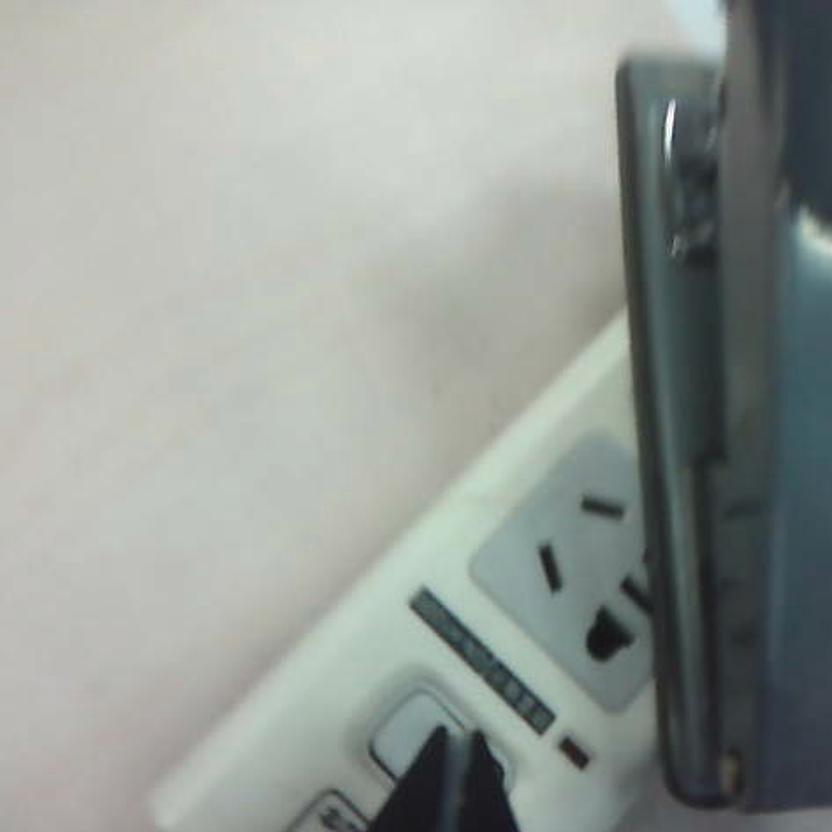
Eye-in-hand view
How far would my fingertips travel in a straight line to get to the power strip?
Measured at the fingertips, my distance to the power strip is 3.3 cm.
